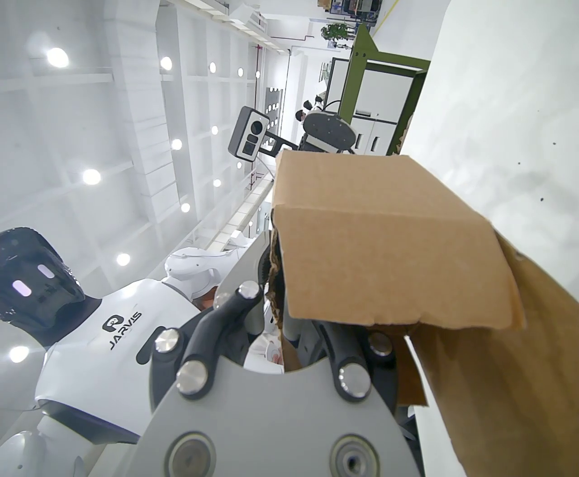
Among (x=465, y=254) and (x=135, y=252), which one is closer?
(x=465, y=254)

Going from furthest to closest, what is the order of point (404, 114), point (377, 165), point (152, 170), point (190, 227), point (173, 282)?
point (190, 227) > point (152, 170) > point (404, 114) > point (173, 282) > point (377, 165)

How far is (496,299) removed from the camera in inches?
2.37

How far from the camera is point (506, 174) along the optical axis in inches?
8.71

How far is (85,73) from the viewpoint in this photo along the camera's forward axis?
2.725 m

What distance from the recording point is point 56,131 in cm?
265.5

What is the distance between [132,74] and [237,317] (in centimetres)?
452.9

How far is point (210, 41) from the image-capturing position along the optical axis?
427.3 cm

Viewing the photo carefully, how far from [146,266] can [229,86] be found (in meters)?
4.580

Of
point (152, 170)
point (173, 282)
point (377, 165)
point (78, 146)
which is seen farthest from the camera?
point (152, 170)

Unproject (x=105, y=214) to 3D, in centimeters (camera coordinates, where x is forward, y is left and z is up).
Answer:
(345.7, 296.3, 20.0)

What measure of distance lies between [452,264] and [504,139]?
0.285m

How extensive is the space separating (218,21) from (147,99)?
2.414 m

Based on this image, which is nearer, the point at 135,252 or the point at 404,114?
the point at 404,114

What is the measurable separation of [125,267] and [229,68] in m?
4.969

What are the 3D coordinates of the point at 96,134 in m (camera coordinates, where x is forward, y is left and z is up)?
(3.142, 2.873, 1.411)

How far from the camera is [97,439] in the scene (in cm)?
30.4

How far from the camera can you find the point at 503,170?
0.226m

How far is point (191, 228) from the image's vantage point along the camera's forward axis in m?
5.110

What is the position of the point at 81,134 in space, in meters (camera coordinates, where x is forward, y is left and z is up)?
(2.945, 2.948, 1.338)

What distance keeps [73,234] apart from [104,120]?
1.813 m

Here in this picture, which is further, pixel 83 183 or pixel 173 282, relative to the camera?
pixel 83 183

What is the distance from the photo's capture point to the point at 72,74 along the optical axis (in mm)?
2596
